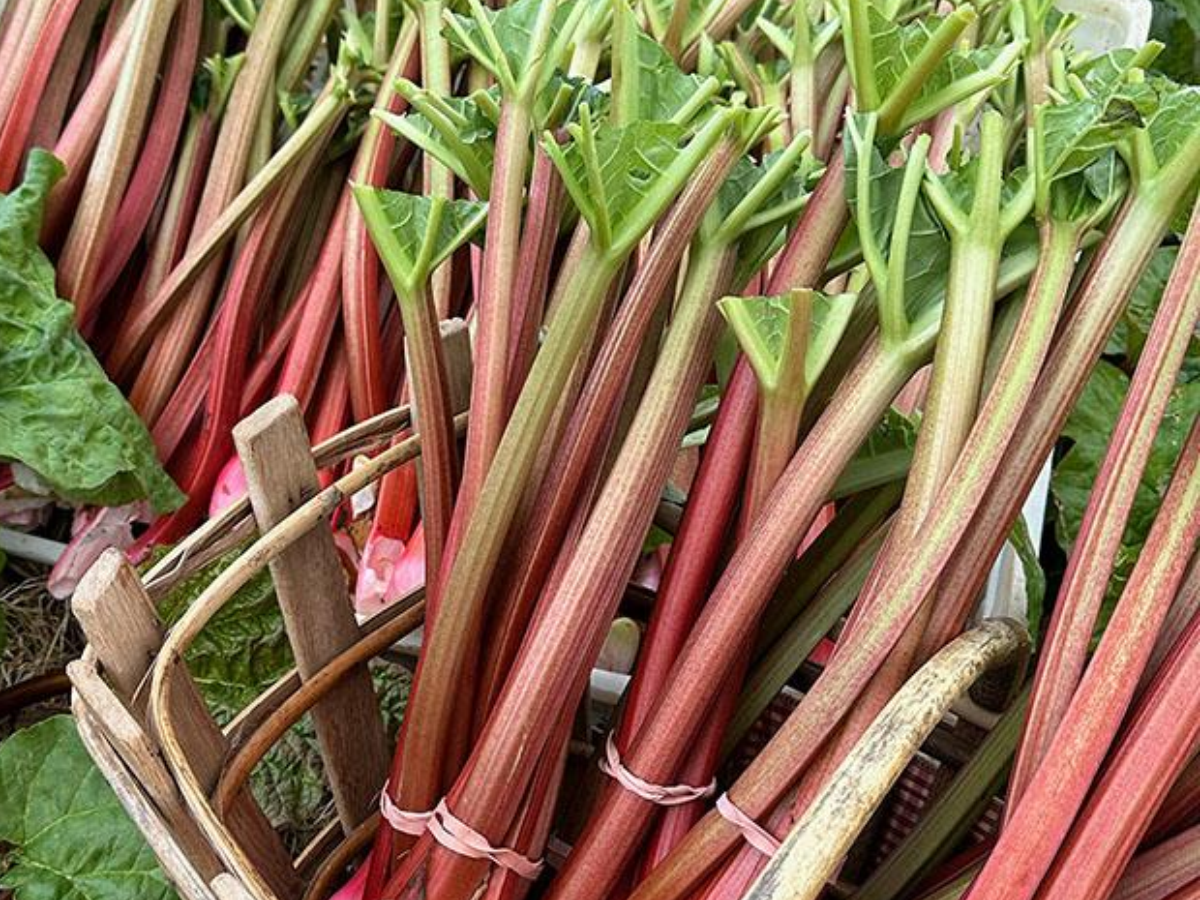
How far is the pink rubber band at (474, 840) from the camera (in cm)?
91.3
